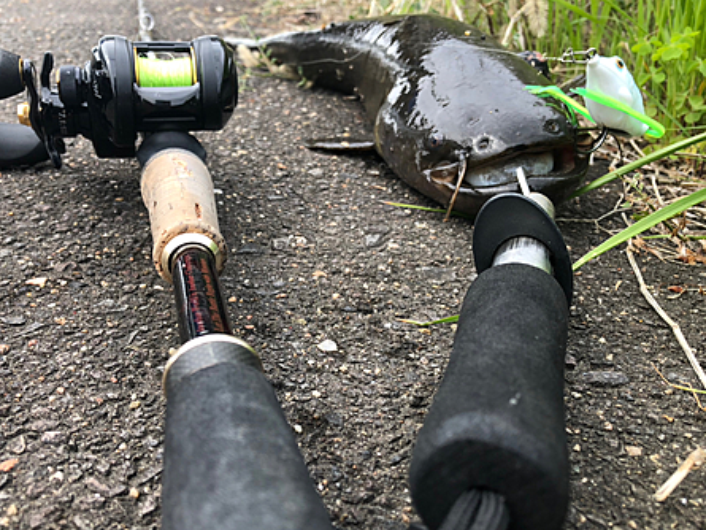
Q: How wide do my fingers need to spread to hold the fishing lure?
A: It's about 3.1 cm across.
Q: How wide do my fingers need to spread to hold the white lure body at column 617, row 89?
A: It's about 2.6 cm across.
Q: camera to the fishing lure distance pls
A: 47.1 cm, roughly.
